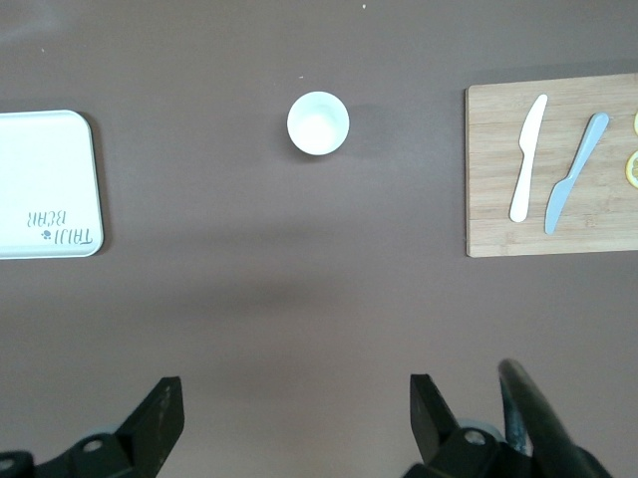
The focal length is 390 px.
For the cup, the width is 3.0 inches.
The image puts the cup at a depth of 20.7 inches.
